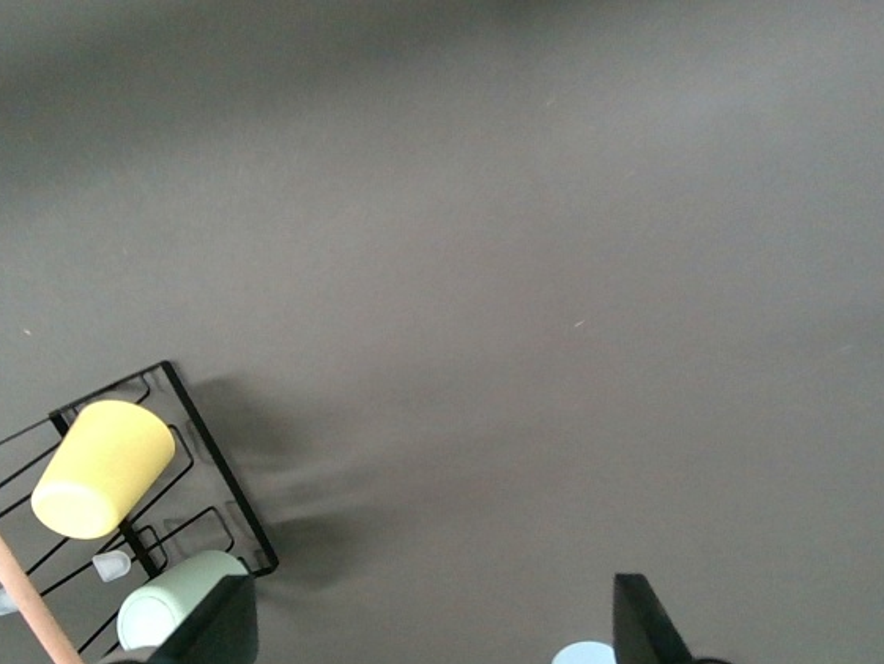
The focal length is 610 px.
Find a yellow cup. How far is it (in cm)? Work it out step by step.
Position in the image: (117, 448)
Edges: (60, 533), (143, 408)
Size in pixels = √((143 − 60)² + (533 − 408)²) = 150 px
Real size ≈ 10.9 cm
Depth = focal length × real size ÷ size in pixels = 610 × 10.9 ÷ 150 = 44.3 cm
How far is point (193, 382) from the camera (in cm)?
55.1
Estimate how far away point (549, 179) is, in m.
0.47
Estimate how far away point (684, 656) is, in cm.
11.5
